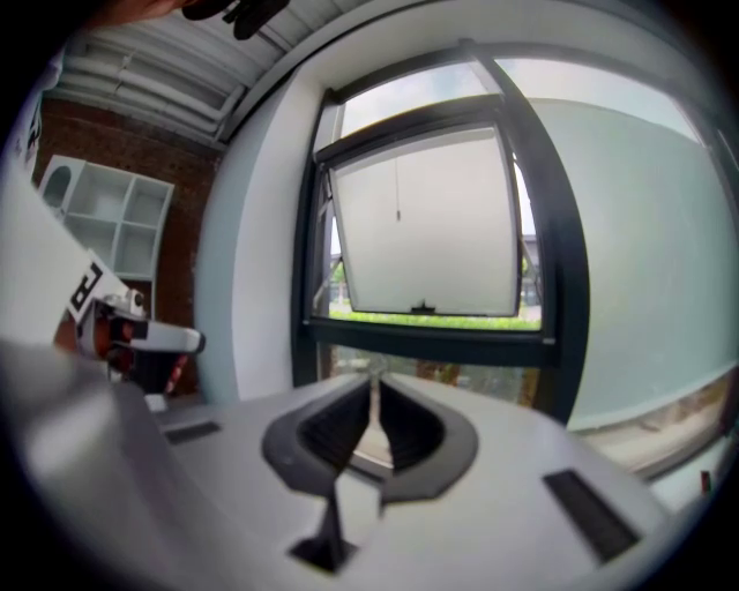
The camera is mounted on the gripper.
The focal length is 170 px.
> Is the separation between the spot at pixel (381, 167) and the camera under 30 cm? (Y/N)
N
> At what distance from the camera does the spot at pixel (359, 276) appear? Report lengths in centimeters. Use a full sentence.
From the lens, the spot at pixel (359, 276) is about 92.7 cm away.
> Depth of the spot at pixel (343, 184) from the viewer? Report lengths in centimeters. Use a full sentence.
The estimated depth of the spot at pixel (343, 184) from the camera is 82.4 cm.
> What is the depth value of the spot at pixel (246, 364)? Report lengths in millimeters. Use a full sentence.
The spot at pixel (246, 364) lies at roughly 506 mm from the camera.
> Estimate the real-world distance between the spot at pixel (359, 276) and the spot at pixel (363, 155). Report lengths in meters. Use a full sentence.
The 3D distance between the spot at pixel (359, 276) and the spot at pixel (363, 155) comes to 0.607 m.
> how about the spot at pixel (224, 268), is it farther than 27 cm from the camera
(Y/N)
Y
